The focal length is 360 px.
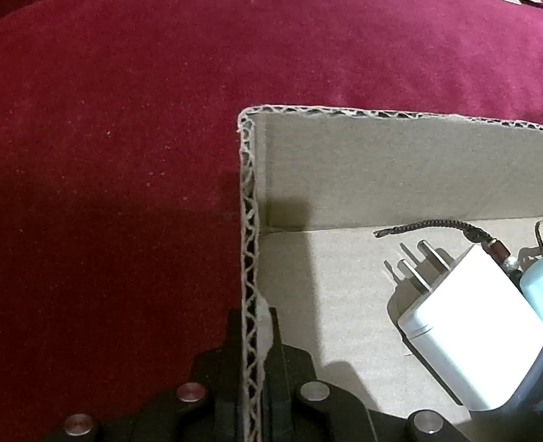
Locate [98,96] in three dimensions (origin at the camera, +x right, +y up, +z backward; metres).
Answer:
(-0.101, 0.074, -0.187)

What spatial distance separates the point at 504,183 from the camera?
0.126 m

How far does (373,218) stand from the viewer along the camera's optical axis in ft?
0.471

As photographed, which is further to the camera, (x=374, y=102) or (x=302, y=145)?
(x=374, y=102)

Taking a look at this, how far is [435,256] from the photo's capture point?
144 millimetres

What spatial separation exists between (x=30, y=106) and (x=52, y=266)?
4.73 inches

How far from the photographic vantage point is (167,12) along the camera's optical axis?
23.1cm

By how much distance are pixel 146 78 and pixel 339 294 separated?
0.161 m

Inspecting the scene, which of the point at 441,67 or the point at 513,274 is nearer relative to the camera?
the point at 513,274

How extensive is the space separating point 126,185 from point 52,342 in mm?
78

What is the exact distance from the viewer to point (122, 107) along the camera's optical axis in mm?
182

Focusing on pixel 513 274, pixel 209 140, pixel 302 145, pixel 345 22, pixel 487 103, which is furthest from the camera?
pixel 345 22

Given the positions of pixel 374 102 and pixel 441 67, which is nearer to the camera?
pixel 374 102

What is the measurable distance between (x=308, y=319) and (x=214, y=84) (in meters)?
0.135

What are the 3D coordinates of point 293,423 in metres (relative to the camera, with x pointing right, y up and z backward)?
(0.005, -0.045, -0.072)

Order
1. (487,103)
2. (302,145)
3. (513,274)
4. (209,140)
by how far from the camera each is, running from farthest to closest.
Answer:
1. (487,103)
2. (209,140)
3. (513,274)
4. (302,145)

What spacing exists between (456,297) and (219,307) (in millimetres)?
87

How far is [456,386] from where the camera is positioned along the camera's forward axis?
0.106 m

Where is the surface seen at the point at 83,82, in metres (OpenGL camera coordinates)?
(-0.117, 0.088, -0.193)

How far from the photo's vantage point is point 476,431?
109 mm

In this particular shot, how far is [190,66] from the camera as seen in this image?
198 mm

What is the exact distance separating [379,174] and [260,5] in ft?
0.625

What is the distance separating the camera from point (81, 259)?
0.458 feet
